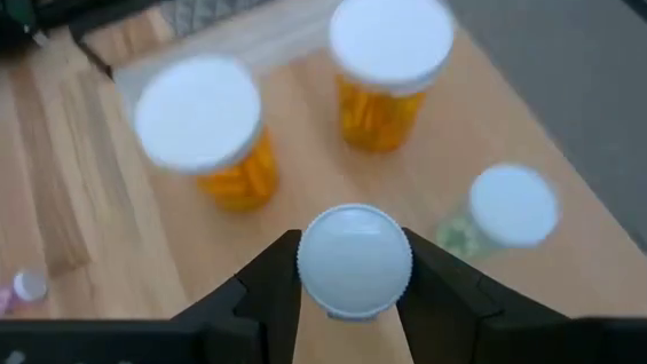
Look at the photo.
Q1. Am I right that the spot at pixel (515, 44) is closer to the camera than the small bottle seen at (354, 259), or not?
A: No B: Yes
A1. A

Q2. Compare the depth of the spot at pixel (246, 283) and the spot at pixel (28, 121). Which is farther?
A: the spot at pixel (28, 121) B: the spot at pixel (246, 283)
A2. A

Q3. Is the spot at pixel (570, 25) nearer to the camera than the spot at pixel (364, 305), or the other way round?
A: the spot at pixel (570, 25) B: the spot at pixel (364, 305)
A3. B

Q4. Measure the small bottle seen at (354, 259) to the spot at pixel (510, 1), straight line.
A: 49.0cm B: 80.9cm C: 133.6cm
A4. C

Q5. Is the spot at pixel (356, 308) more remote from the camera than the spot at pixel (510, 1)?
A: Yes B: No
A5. B

